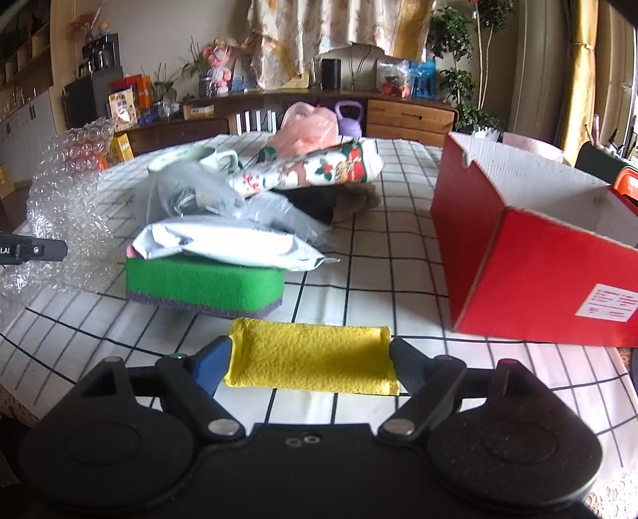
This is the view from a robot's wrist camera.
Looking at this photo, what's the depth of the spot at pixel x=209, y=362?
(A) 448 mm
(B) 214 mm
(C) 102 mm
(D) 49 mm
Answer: (C)
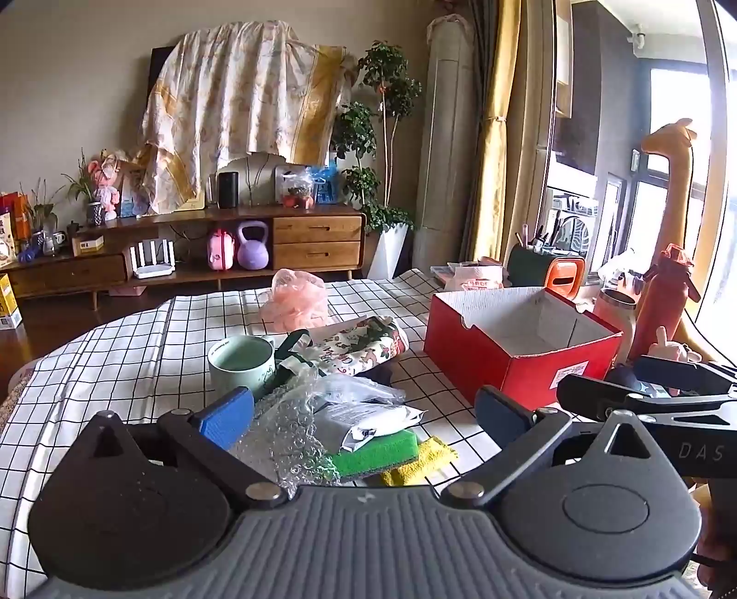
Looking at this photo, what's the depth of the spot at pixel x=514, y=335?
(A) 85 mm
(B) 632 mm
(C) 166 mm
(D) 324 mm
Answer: (B)
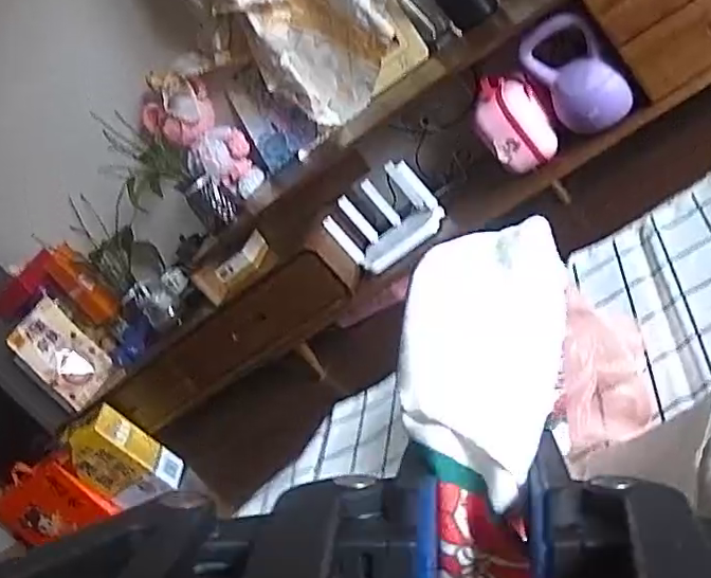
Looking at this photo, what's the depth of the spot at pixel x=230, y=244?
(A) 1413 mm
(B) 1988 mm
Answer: (B)
